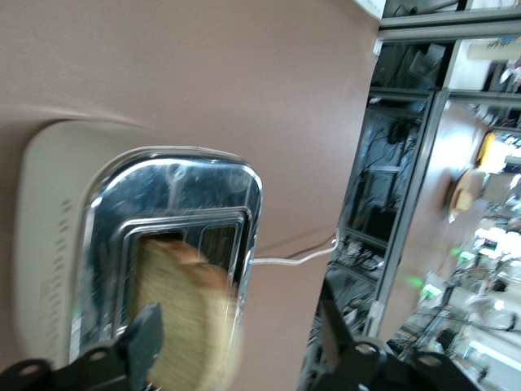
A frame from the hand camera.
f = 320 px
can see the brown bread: yes
